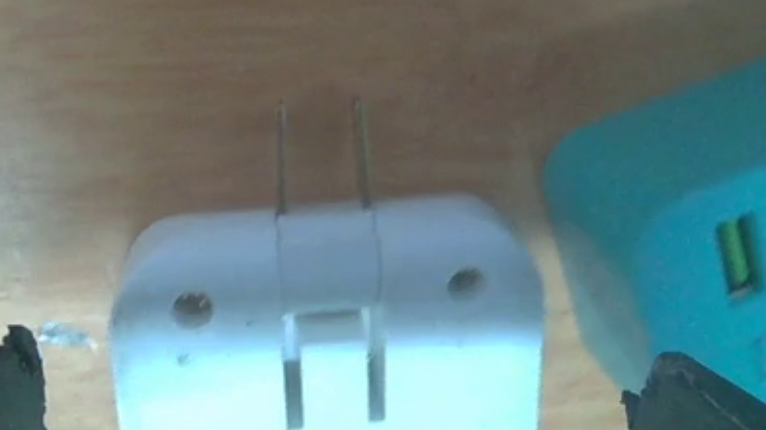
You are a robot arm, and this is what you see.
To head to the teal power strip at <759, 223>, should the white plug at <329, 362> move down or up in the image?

Up.

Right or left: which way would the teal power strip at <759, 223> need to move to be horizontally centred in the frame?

Left.

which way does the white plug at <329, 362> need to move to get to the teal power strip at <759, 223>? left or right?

Right.

